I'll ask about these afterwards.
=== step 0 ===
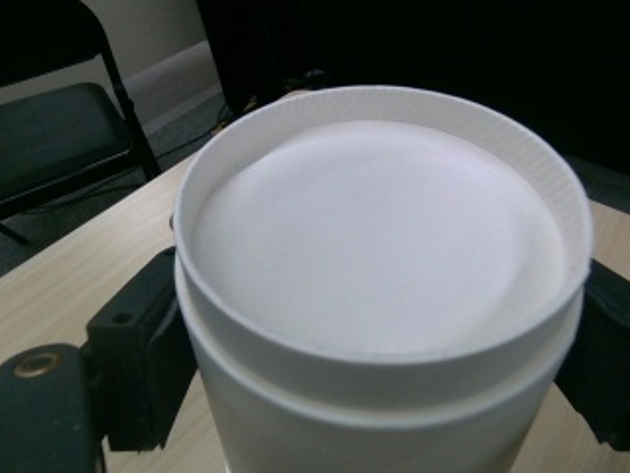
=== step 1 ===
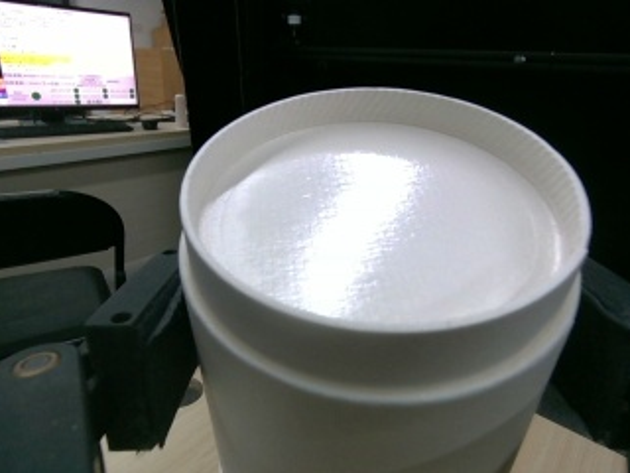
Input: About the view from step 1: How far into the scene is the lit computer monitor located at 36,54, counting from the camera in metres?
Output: roughly 1.530 m
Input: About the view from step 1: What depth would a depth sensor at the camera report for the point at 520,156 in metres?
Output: roughly 0.085 m
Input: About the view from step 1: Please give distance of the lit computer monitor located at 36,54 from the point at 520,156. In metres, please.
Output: roughly 1.888 m
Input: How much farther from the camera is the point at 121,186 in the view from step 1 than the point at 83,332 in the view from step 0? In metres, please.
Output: 1.268 m
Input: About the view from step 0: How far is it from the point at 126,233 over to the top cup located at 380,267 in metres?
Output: roughly 0.399 m
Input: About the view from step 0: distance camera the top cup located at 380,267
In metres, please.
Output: roughly 0.072 m
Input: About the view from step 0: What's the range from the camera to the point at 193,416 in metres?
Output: roughly 0.299 m
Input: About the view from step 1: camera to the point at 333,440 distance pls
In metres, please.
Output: roughly 0.061 m
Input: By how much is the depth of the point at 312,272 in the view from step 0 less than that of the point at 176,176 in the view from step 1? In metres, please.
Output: 1.714 m
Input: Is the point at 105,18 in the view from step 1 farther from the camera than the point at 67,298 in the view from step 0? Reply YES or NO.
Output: YES
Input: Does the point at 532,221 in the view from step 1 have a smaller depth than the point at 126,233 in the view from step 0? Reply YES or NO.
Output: YES
